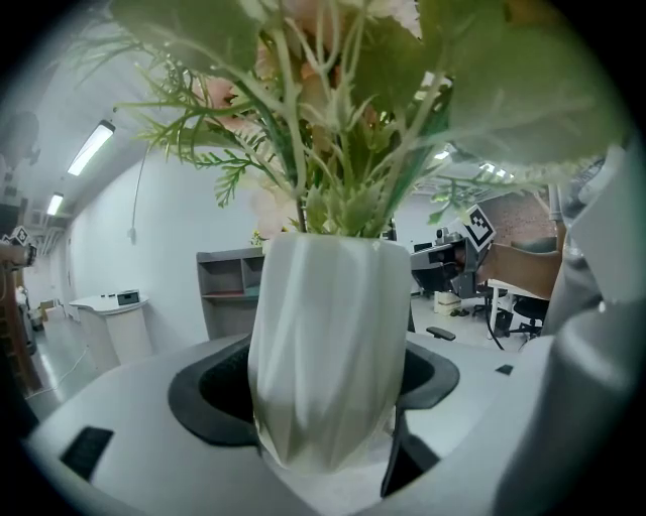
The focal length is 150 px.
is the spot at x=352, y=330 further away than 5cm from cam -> Yes.
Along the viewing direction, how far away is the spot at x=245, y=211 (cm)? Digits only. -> 86.6
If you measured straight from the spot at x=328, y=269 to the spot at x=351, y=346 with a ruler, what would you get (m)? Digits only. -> 0.039
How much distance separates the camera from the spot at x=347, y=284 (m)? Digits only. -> 0.069
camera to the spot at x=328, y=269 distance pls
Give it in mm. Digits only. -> 70
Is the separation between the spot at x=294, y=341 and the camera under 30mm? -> No.
